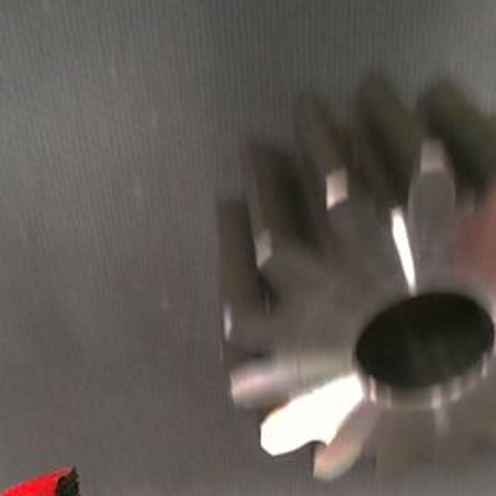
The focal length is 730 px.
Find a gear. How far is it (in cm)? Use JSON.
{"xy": [414, 265], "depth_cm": 7.0}
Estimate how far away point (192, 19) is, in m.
0.078
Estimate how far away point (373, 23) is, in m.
0.081
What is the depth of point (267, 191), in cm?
7.8
